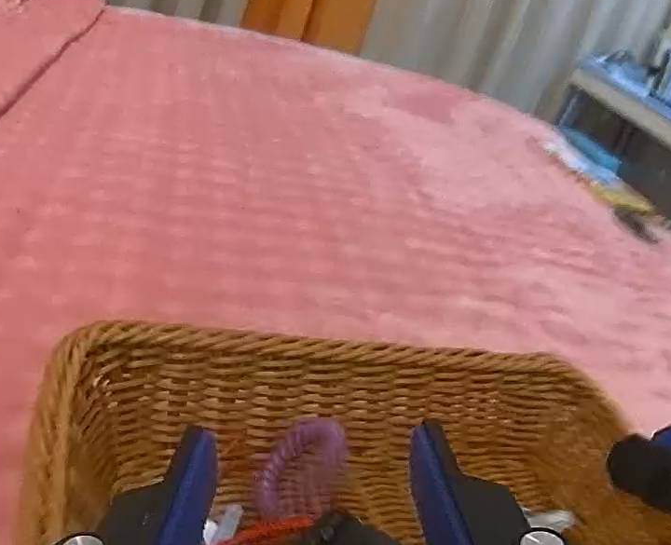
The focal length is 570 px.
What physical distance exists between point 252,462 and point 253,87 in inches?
26.39

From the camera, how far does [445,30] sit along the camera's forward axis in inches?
74.85

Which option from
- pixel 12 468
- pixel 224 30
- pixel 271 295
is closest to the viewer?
pixel 12 468

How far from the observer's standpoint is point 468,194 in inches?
27.19

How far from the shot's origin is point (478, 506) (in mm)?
92

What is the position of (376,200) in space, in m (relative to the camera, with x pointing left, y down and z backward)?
(-0.042, -0.073, -0.581)

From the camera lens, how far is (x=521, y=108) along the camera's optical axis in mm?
2103

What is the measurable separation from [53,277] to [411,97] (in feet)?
2.965

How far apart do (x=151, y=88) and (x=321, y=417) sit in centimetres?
56.3

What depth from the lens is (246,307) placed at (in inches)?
14.20

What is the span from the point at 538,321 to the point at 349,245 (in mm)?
174

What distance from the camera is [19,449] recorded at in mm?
220

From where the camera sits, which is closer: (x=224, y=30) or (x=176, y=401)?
(x=176, y=401)

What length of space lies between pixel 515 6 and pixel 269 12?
0.887m

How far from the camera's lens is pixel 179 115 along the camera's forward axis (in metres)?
0.628

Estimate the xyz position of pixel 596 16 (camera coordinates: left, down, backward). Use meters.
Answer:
(-1.025, -1.008, -1.920)

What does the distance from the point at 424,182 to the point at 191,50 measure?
0.503 metres

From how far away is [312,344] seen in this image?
262 millimetres

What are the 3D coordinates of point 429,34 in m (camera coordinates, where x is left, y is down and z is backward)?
(-0.335, -0.847, -1.896)

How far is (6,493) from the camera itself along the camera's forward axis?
0.200m

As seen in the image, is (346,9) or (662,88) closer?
(346,9)

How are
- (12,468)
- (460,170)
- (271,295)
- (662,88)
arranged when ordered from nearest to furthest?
(12,468)
(271,295)
(460,170)
(662,88)

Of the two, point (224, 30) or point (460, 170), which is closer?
point (460, 170)
